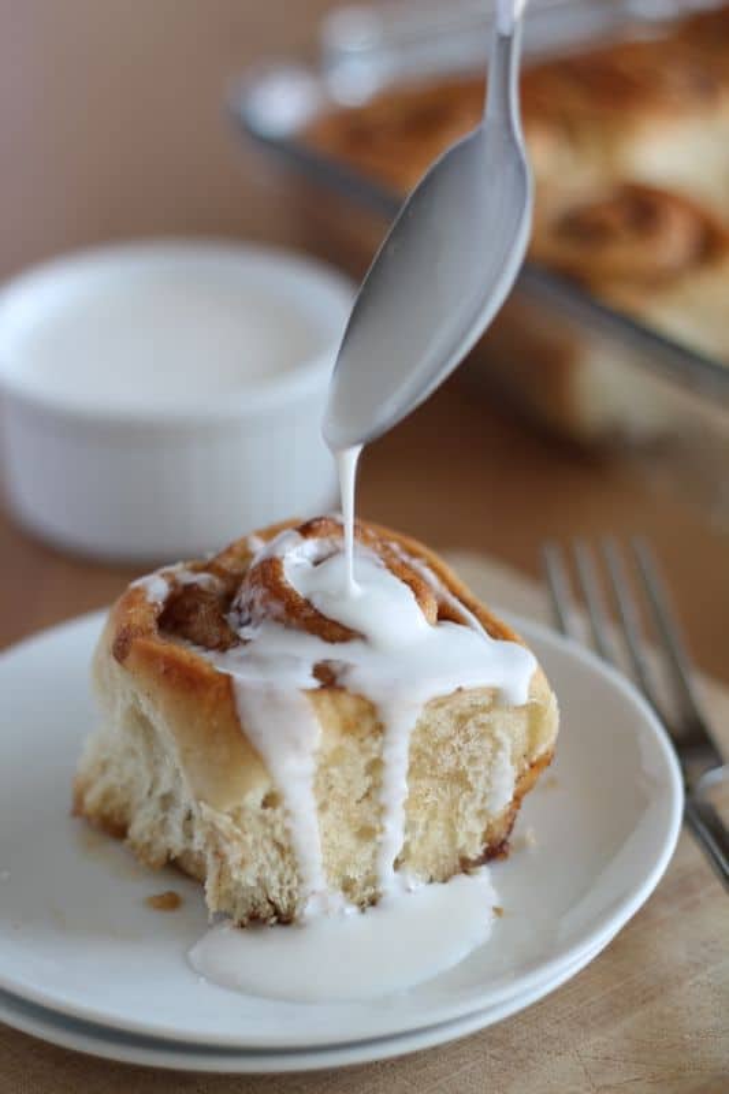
The distance from the camera to the fork tine @ (666, 626) is 488 millimetres.
The distance from the camera to the silver fork is 479 millimetres.
To fit around the fork tine @ (666, 626), the fingers should spread 4 millimetres.
The fork tine @ (666, 626) lies at a distance from the silver fork @ (674, 657) of about 10 millimetres.
